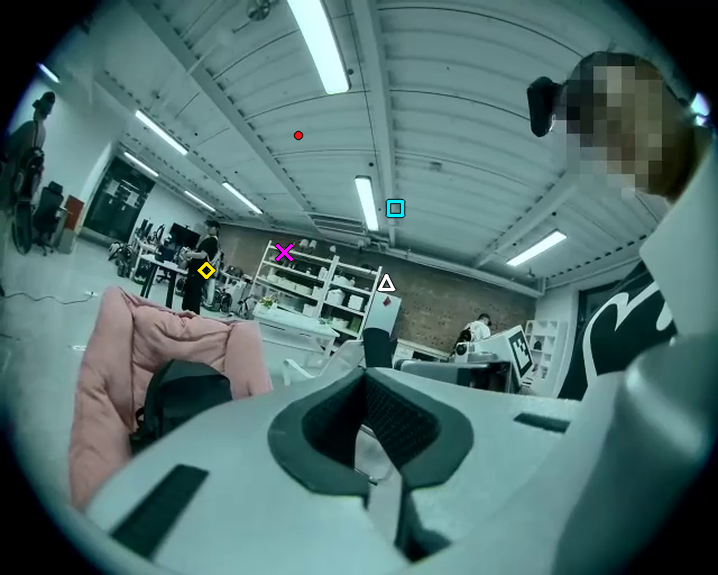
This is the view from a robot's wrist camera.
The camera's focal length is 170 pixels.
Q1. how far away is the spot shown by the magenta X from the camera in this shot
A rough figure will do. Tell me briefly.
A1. Roughly 3.9m from the viewpoint.

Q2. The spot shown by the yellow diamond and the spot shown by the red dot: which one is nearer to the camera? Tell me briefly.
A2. Should be the spot shown by the red dot.

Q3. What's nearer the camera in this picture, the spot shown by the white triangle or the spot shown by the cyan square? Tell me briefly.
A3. The spot shown by the cyan square.

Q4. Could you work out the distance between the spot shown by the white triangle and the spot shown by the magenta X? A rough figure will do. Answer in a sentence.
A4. That's roughly 2.6m.

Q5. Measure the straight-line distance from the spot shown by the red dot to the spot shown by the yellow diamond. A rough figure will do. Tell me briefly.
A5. Around 2.3m, point to point.

